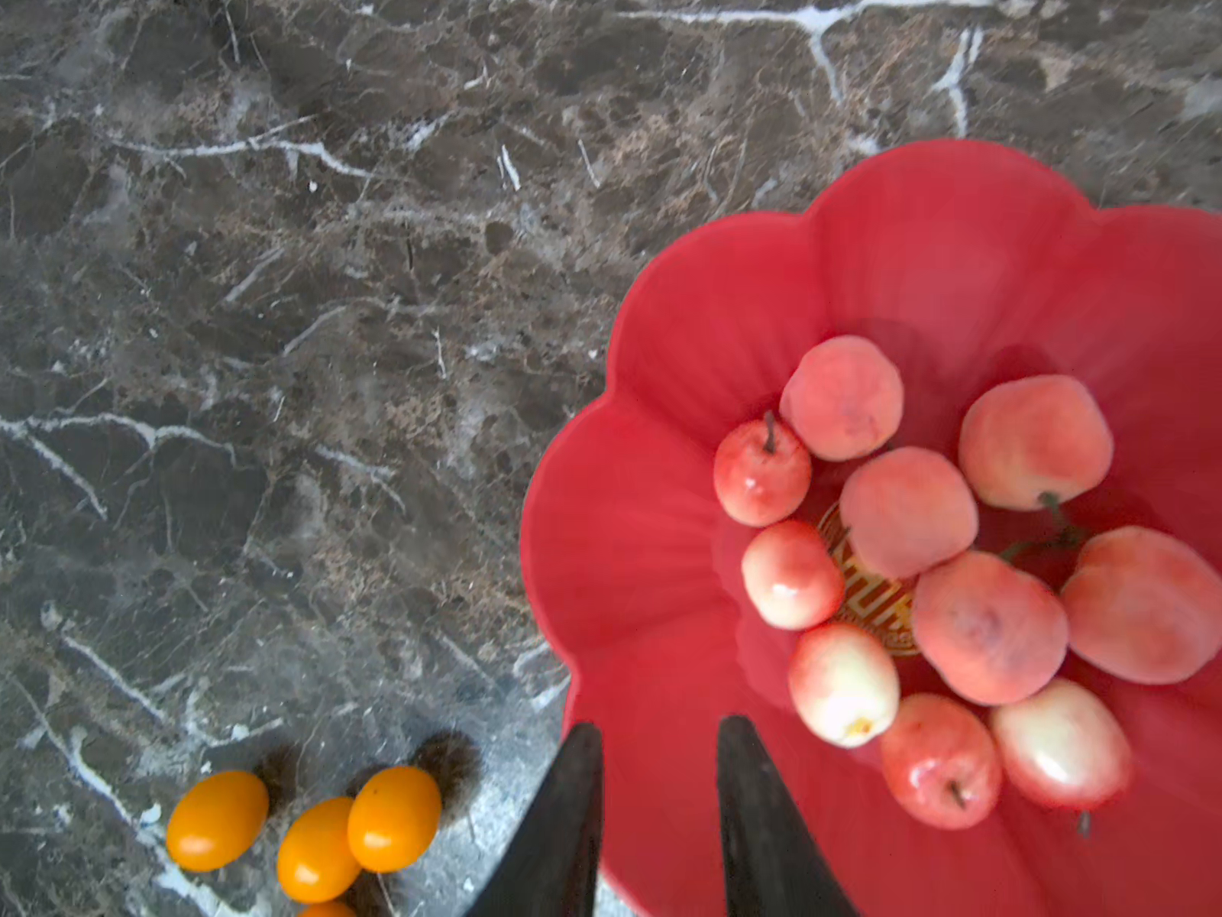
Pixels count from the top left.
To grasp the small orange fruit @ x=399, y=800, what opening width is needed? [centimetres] 3.3
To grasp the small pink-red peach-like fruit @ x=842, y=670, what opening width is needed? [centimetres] 3.4
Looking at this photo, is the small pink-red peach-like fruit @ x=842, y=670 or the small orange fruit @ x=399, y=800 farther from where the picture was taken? small orange fruit
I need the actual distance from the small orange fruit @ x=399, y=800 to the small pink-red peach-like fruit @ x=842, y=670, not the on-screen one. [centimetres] 17.2
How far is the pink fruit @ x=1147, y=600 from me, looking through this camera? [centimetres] 14.7
